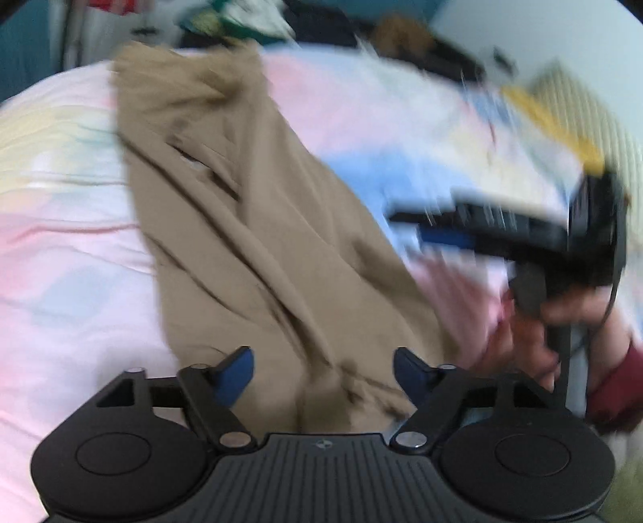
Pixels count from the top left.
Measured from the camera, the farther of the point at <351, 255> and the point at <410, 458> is the point at <351, 255>.
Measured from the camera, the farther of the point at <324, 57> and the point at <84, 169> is the point at <324, 57>.
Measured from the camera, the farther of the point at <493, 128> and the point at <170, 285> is the point at <493, 128>.
